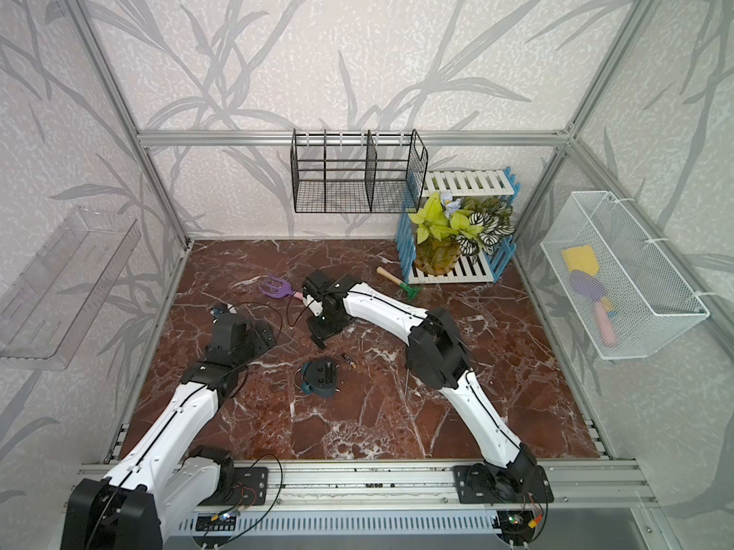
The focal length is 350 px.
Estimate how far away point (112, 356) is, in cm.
89.0
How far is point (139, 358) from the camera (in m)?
0.999
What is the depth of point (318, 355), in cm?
95.3
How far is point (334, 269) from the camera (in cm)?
115.6
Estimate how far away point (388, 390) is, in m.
0.888
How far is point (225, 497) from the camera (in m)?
0.727
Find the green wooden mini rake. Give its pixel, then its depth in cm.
(411, 292), 108.8 cm
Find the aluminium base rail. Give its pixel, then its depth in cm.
(283, 485), 76.5 cm
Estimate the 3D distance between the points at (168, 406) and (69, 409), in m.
0.398
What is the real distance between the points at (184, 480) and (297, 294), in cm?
57.9
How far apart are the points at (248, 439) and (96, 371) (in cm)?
40.2
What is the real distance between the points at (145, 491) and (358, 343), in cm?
63.5
